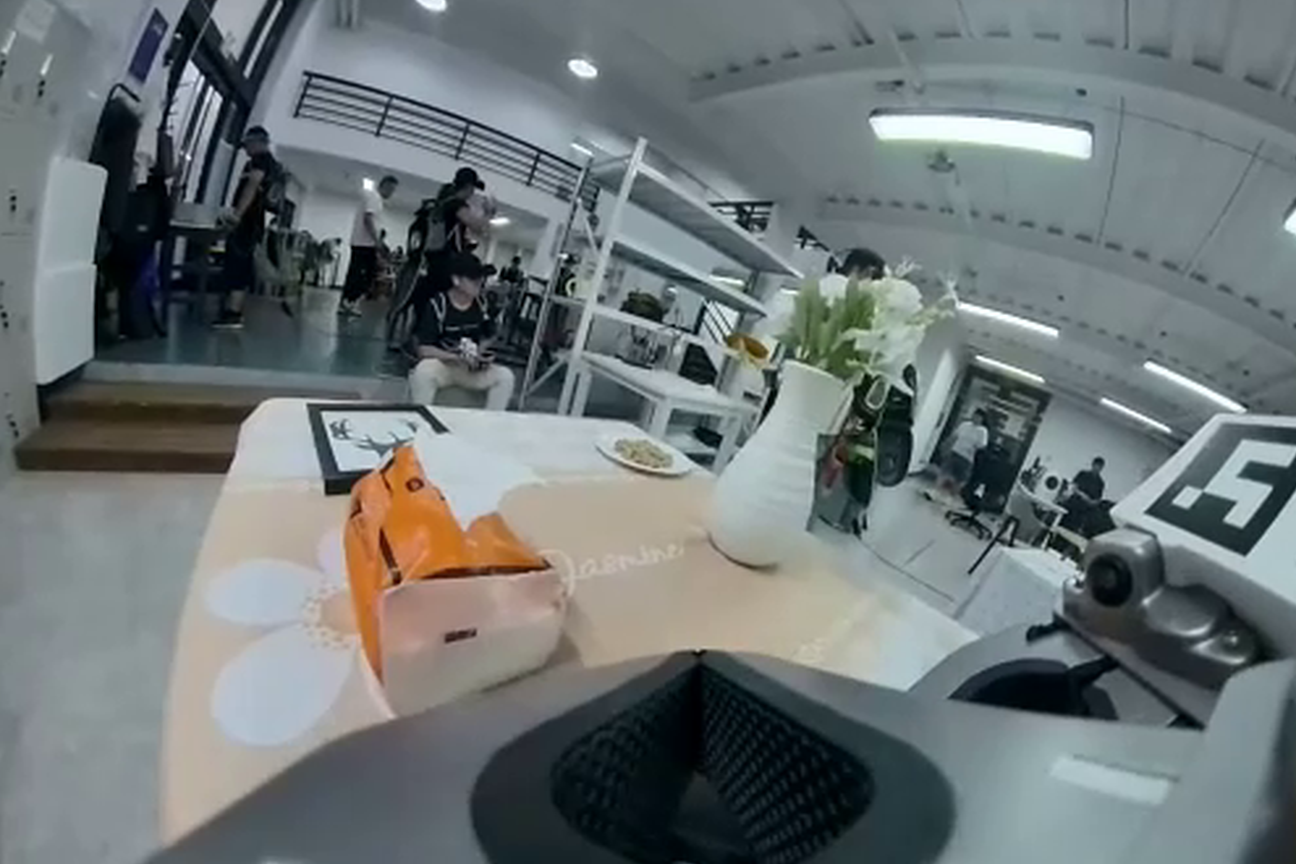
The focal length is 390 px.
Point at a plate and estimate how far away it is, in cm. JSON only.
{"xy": [682, 467], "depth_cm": 59.5}
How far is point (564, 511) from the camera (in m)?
0.373
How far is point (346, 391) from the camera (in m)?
1.840
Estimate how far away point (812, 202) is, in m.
3.529
